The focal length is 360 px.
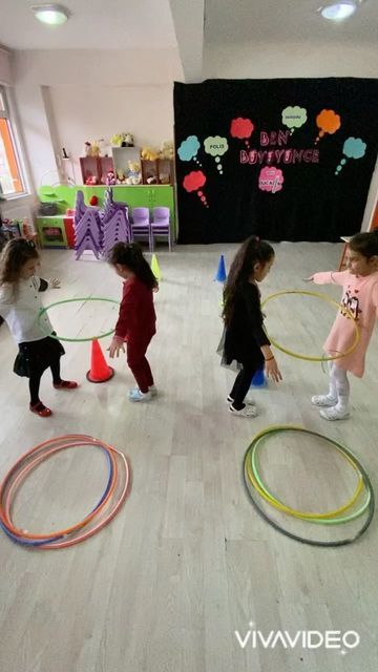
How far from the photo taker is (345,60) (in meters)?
5.19

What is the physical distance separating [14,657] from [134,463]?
86cm

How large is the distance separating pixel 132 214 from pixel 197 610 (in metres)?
5.41

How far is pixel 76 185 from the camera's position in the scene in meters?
5.95

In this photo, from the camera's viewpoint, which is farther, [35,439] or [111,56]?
[111,56]

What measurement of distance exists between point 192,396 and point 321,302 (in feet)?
7.10

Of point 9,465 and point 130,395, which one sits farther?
point 130,395

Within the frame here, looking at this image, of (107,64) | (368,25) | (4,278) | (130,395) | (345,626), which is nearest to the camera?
(345,626)

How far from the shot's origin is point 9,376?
8.67ft

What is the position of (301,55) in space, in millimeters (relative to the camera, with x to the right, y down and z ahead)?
(1613, -4013, 5141)

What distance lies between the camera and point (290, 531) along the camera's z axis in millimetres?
1568

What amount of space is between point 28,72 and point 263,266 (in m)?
5.72

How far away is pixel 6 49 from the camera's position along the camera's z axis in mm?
5066

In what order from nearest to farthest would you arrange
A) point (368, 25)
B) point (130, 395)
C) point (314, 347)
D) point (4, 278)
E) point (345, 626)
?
point (345, 626), point (4, 278), point (130, 395), point (314, 347), point (368, 25)

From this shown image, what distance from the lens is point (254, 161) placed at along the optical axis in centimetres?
572

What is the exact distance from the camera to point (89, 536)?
61.1 inches

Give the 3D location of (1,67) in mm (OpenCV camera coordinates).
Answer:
(-2611, -3737, 5012)

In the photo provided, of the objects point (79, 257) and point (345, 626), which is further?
point (79, 257)

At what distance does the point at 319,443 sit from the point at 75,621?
1.42 meters

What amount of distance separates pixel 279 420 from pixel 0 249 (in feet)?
13.1

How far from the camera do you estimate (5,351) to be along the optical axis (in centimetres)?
299

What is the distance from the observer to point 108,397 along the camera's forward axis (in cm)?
241

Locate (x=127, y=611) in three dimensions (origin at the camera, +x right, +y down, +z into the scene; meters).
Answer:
(-0.22, 1.01, 1.31)
